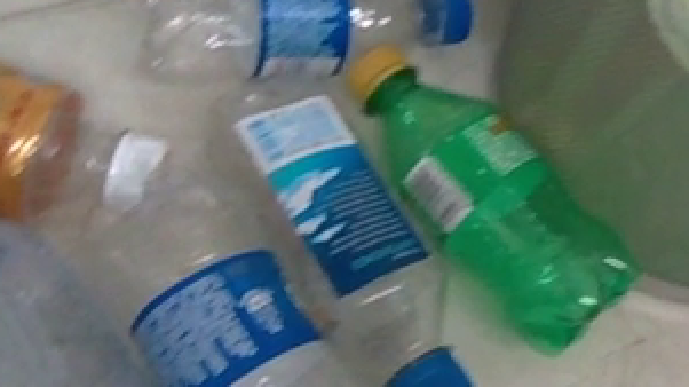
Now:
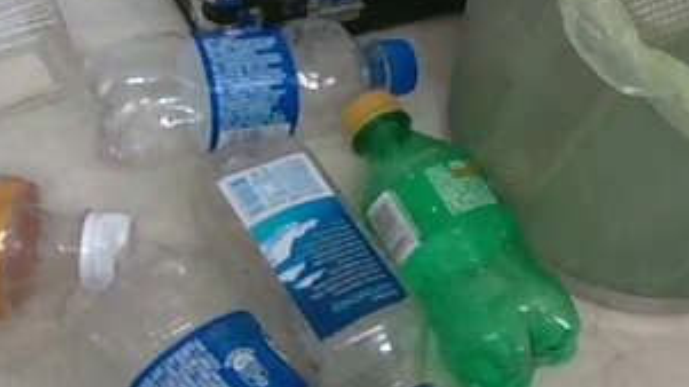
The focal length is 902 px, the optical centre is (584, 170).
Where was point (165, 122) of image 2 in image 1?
[212, 42]
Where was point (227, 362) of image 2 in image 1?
[243, 302]
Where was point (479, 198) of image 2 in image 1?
[520, 156]
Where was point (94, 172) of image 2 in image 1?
[135, 84]
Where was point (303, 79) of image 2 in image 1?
[357, 15]
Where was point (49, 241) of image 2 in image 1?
[80, 155]
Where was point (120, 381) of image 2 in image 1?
[133, 304]
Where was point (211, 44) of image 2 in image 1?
out of view
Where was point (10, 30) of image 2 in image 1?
out of view
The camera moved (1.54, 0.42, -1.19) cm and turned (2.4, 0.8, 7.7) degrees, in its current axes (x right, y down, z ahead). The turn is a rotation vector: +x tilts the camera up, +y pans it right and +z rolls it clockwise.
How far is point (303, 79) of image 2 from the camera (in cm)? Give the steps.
Match in image 1: (357, 15)
Lens distortion: small
Without the rotation = (357, 15) rotated by (-2.4, -0.8, -7.7) degrees = (329, 86)
Disparity in x = 329 − 303 = 26 px
Pixels from centre = 329 − 584 = -255 px
Depth = (focal length × move right − pixels from centre × move ahead) ÷ disparity = (902 × 1.54 − (-255) × (-1.19)) ÷ 26 = (1389.08 − 303.45) ÷ 26 = 1085.63 ÷ 26 = 41.8 cm
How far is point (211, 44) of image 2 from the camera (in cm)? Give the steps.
Match in image 1: out of view, so can't triangulate
Depth ≈ 41.1 cm
